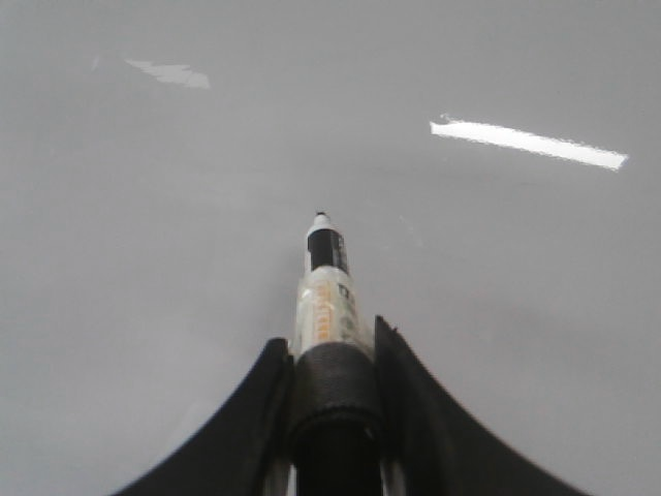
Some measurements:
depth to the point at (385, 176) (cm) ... 22.8
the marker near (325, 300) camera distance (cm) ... 13.8
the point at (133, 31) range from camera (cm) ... 25.0
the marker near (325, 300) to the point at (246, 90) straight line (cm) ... 13.8
